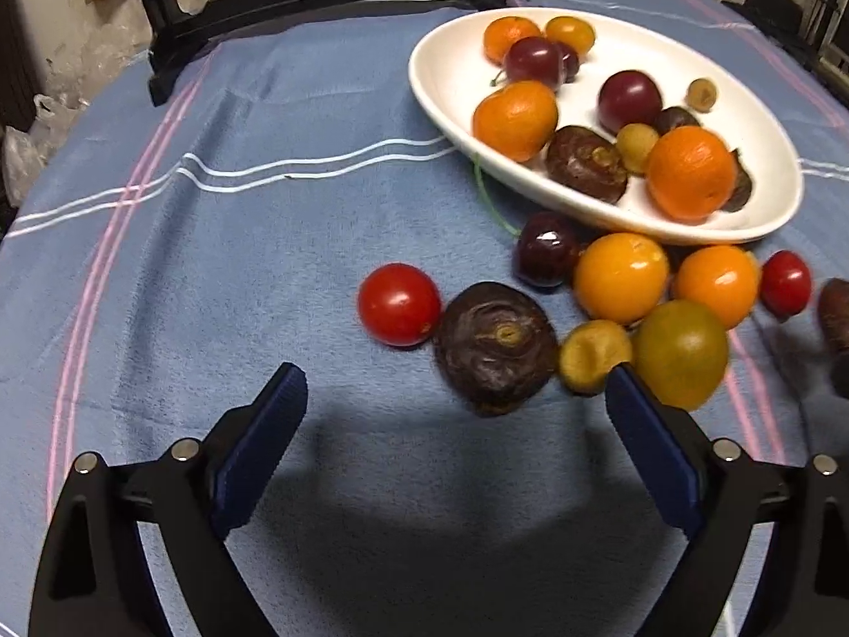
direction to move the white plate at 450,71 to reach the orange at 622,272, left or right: right
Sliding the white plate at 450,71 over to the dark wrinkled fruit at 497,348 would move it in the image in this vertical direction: down.
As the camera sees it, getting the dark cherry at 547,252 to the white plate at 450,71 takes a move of 3.7 cm left, 11.8 cm up and 9.1 cm forward.
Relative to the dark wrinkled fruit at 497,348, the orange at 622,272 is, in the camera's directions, 4.5 cm right, 2.4 cm up and 0.6 cm forward.
